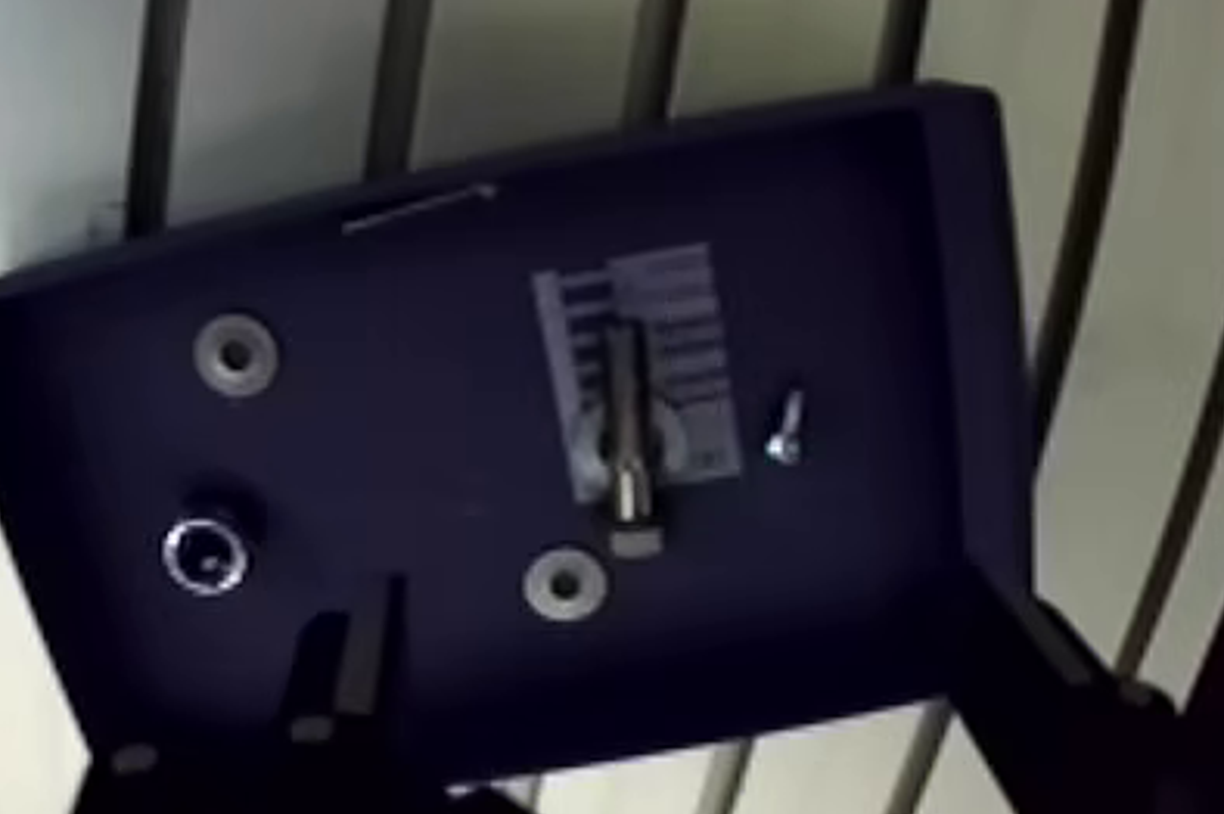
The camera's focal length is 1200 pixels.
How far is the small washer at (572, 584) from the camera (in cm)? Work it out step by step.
Physical size ≈ 1.8 cm
Opposite edges: (523, 584), (607, 584)
Size in the image = 607 - 523 = 84 px
Distance = focal length × physical size / size in the image = 1200 × 1.8 / 84 = 25.7 cm
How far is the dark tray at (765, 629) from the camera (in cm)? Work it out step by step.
Physical size ≈ 12.7 cm
Opposite edges: (460, 169), (571, 761)
Size in the image = √((571 - 460)² + (761 - 169)²) = 602 px
Distance = focal length × physical size / size in the image = 1200 × 12.7 / 602 = 25.3 cm
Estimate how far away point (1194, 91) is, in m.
0.22
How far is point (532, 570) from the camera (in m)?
0.26
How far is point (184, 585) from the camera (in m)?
0.26
